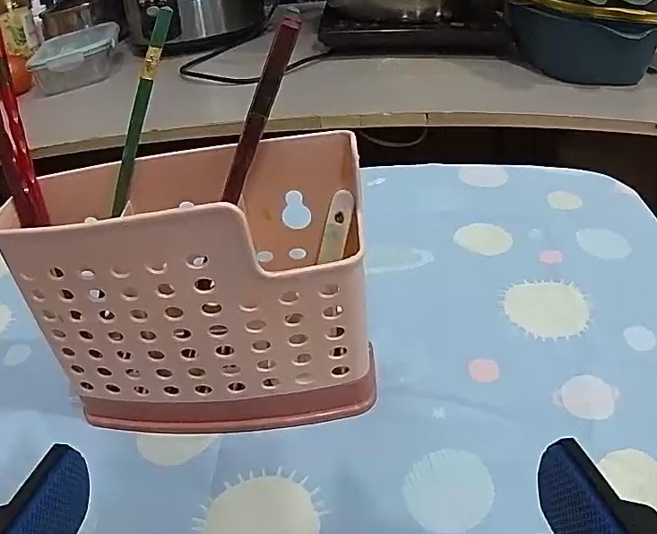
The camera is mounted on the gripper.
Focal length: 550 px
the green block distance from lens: Not in this picture.
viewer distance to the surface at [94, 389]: 12.0 inches.
